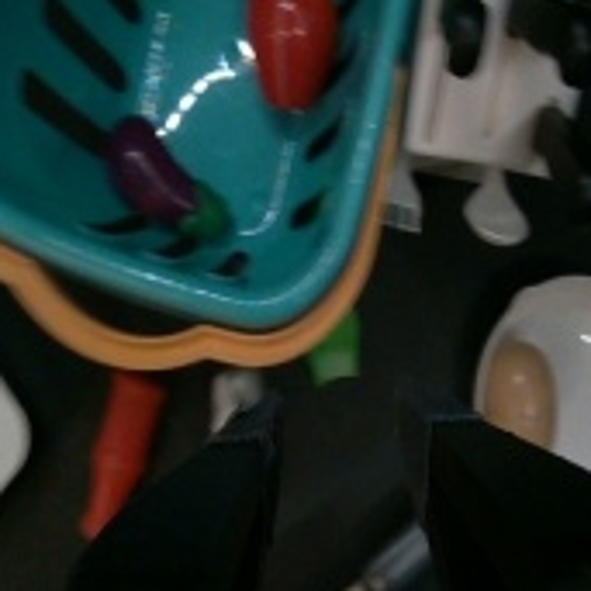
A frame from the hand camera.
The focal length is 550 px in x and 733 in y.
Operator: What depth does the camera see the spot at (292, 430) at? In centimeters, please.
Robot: 34.0
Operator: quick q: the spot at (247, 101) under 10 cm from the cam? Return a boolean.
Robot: False
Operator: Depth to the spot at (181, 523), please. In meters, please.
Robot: 0.082
